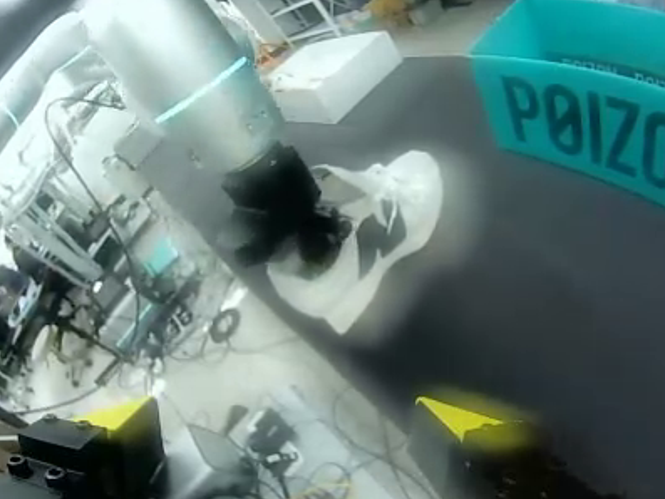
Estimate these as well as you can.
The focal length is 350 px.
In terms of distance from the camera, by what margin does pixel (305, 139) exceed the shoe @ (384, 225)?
38.7 cm
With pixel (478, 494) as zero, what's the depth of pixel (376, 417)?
100.2 cm
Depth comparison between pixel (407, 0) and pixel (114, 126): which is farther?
pixel (114, 126)
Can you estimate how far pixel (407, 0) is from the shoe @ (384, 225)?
381.8 cm
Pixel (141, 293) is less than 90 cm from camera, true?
no
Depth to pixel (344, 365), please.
40.5 cm
